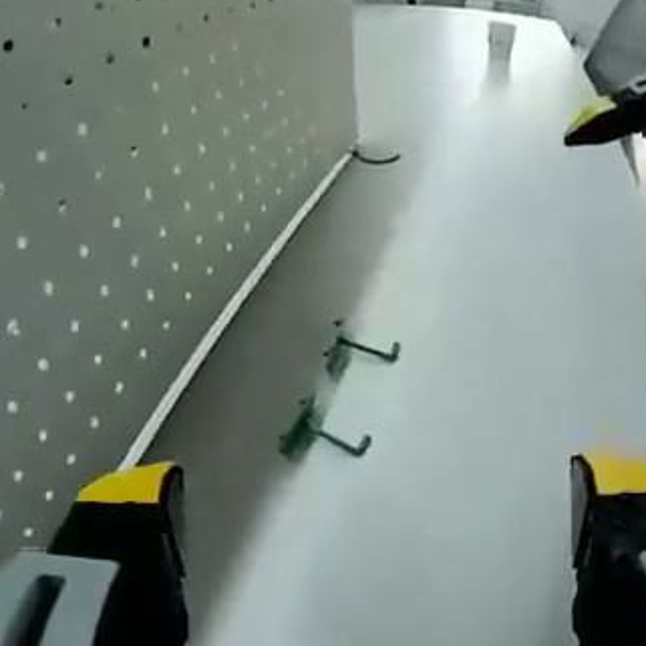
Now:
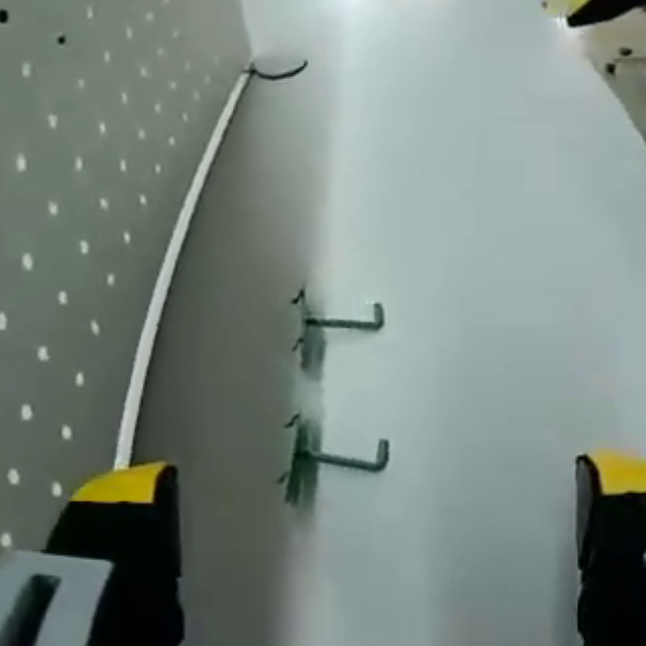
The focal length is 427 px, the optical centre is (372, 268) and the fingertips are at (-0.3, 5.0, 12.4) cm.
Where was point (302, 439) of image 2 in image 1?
[308, 414]
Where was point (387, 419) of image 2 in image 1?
[378, 421]
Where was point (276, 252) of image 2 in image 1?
[333, 289]
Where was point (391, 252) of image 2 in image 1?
[422, 308]
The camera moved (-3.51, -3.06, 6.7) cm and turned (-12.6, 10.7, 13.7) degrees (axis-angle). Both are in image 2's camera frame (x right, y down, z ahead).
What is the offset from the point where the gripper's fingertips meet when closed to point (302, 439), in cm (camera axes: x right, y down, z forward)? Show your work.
In image 1: (308, 414)
Lens distortion: small
Corrected for the turn = (308, 414) rotated by (12.6, -10.7, -13.7) degrees = (255, 339)
Disparity in y = 339 − 439 = -100 px
Pixels from centre = 339 − 268 = 71 px
Depth = (focal length × move down − pixels from centre × move ahead) / disparity = (427 × (-3.06) − 71 × 6.7) / (-100) = (-1306.62 − 475.7) / (-100) = -1782.32 / (-100) = 17.8 cm
Right of the camera ≈ -3.2 cm
Down from the camera ≈ 7.7 cm
From the fingertips = (right, down, depth) − fingertips = (-3.2, 7.7, 17.8) − (-0.3, 5.0, 12.4) = (-2.9, 2.7, 5.4) cm
If I closed now, would that point be between the fingertips? no
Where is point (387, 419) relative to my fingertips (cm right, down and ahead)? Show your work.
In image 1: (378, 421)
Lens distortion: small
Corrected for the turn = (378, 421) rotated by (12.6, -10.7, -13.7) degrees = (324, 327)
Disparity in y = 327 − 419 = -92 px
Pixels from centre = 327 − 268 = 59 px
Depth = (focal length × move down − pixels from centre × move ahead) / disparity = (427 × (-3.06) − 59 × 6.7) / (-92) = (-1306.62 − 395.3) / (-92) = -1701.92 / (-92) = 18.5 cm
Right of the camera ≈ 0.7 cm
Down from the camera ≈ 6.8 cm
From the fingertips = (right, down, depth) − fingertips = (0.7, 6.8, 18.5) − (-0.3, 5.0, 12.4) = (1.0, 1.8, 6.1) cm
If I closed now, would that point be between the fingertips? no
